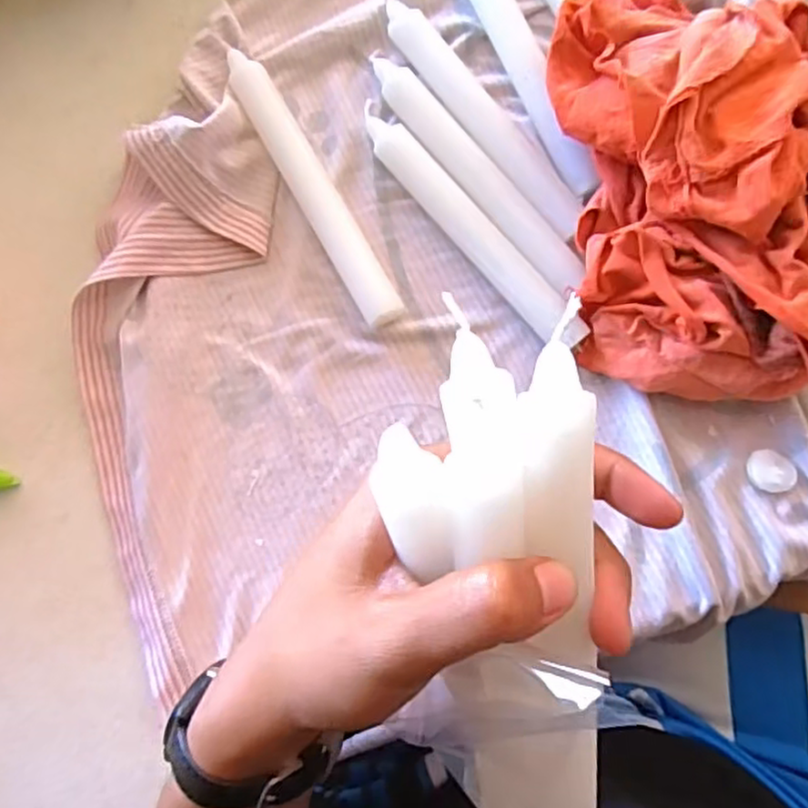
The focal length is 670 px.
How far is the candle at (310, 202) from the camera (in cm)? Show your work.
Opposite edges: (232, 49), (390, 322)
Physical size ≈ 15.8 cm
Size in the image = √((390 - 232)² + (322 - 49)²) = 315 px
Distance = focal length · physical size / size in the image = 670 · 15.8 / 315 = 33.6 cm
